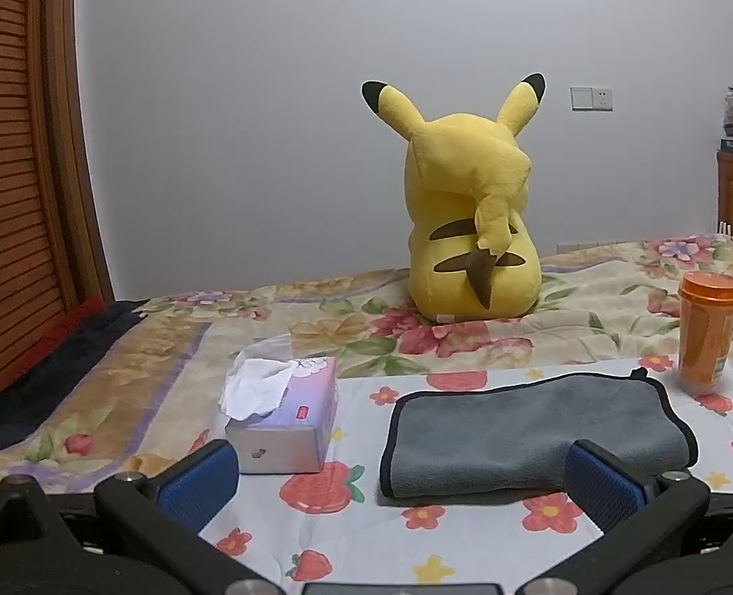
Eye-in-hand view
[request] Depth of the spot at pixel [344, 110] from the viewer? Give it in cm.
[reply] It's about 172.1 centimeters away.
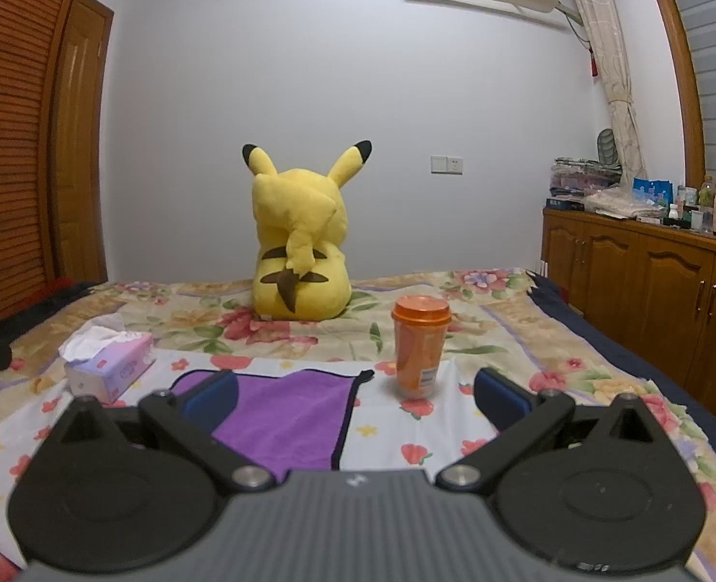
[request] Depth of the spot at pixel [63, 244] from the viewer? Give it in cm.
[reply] It's about 133.7 centimeters away.
